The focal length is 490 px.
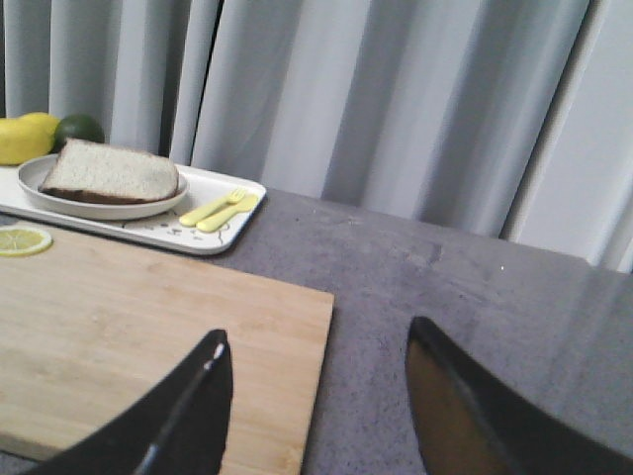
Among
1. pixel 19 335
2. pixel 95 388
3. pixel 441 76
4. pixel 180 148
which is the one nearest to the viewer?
pixel 95 388

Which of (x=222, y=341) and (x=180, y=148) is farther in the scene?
(x=180, y=148)

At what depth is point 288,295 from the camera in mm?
457

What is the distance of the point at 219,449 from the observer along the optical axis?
0.096 m

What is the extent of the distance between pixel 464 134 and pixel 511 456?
0.758 m

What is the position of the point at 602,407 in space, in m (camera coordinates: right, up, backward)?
(0.250, -0.156, -0.424)

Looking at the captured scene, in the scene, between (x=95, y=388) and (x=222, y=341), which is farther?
(x=95, y=388)

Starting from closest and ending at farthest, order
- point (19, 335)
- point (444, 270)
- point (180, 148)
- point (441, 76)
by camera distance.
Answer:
point (19, 335) → point (444, 270) → point (441, 76) → point (180, 148)

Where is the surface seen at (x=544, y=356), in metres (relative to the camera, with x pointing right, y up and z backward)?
(0.226, -0.128, -0.481)

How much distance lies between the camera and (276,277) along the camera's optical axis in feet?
1.708

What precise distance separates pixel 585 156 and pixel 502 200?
0.128 metres

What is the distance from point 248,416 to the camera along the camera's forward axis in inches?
12.33

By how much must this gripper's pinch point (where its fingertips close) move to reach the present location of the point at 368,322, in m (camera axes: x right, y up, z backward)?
(0.051, -0.062, -0.359)

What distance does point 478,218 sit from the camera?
2.609 ft

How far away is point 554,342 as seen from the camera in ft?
1.672

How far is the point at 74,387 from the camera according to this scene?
0.307 metres

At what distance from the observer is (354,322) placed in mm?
470

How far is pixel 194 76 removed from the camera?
761 mm

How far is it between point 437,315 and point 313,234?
8.14 inches

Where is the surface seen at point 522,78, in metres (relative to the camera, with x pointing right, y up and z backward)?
(0.306, 0.215, -0.718)

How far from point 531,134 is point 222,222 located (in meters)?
0.477

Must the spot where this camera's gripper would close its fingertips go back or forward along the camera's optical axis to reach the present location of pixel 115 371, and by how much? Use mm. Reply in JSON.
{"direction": "forward", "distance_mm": 210}

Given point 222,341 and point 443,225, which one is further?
point 443,225

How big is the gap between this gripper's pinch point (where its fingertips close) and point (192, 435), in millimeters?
44

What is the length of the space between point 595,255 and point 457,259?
0.834 feet

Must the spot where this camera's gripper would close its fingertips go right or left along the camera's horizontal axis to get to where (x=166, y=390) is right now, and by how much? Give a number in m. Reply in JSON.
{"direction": "left", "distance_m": 0.028}

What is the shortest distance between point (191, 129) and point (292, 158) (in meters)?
0.171
